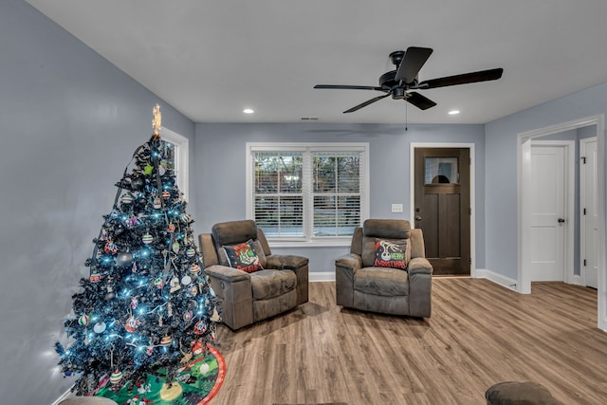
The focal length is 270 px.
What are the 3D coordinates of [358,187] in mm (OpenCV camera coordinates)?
(927, -258, 4668)

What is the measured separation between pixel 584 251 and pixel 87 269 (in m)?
6.33

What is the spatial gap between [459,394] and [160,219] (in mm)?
2488

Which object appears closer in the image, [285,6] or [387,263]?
[285,6]

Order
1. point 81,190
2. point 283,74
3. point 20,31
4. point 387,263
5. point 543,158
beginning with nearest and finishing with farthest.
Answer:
point 20,31
point 81,190
point 283,74
point 387,263
point 543,158

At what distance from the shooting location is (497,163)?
4.42m

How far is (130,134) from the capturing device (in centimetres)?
270

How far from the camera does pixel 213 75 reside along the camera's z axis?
2646 mm

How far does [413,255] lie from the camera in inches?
146

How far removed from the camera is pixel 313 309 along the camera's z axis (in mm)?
3502

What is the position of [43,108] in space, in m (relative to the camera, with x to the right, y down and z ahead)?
(-1.64, -0.59, 1.73)

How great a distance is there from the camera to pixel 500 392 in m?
1.03

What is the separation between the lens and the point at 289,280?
130 inches

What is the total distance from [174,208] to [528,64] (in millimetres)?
3265

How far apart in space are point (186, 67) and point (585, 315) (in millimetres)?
5142

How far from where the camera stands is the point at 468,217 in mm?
4703

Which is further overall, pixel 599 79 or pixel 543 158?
pixel 543 158

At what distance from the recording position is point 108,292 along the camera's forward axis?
1.78 m

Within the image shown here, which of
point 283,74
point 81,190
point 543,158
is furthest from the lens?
point 543,158

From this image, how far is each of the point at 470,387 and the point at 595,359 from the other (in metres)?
1.32

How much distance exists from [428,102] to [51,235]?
120 inches

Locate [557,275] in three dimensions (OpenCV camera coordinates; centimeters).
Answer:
(411, 118, 445)

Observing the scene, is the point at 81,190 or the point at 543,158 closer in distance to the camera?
the point at 81,190
